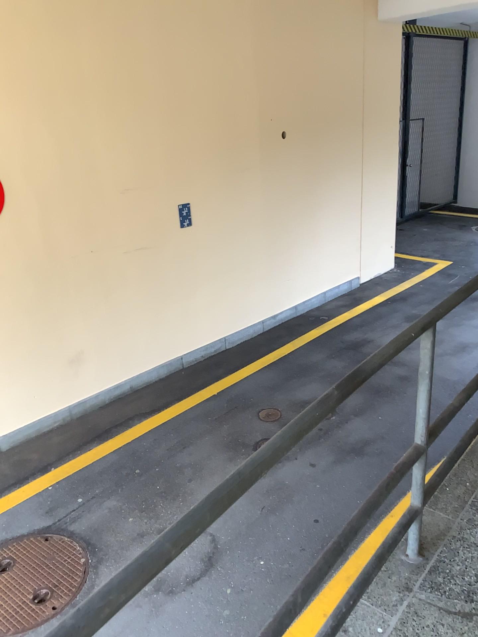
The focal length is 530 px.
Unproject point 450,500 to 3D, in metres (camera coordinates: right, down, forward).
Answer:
(0.86, 0.76, 2.13)

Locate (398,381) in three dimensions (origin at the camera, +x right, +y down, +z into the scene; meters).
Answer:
(1.49, 0.64, 4.93)

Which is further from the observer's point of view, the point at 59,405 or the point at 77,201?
the point at 59,405

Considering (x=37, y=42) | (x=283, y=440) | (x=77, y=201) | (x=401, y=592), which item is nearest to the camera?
(x=283, y=440)

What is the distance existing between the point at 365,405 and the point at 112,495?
2211 mm

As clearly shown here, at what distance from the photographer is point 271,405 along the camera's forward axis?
4.64m

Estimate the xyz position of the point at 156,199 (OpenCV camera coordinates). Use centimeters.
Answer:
(-75, -104, 489)

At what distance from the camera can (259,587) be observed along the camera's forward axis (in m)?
2.90

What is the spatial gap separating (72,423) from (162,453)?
100 cm

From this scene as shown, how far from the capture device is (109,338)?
4.87 m

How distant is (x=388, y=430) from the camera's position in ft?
13.6

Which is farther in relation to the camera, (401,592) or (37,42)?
(37,42)

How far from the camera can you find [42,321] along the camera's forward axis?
14.3ft

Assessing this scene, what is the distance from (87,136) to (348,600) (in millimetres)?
3837

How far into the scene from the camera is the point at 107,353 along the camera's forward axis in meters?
4.89

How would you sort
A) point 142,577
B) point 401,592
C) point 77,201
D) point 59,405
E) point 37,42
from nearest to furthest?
1. point 142,577
2. point 401,592
3. point 37,42
4. point 77,201
5. point 59,405

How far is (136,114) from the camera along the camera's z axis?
15.0 ft

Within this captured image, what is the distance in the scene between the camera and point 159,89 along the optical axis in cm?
468

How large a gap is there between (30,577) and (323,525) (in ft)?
5.83

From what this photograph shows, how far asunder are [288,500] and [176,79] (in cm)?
369

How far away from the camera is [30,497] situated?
3732 millimetres

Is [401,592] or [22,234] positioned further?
[22,234]

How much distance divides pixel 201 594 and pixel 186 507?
26.1 inches
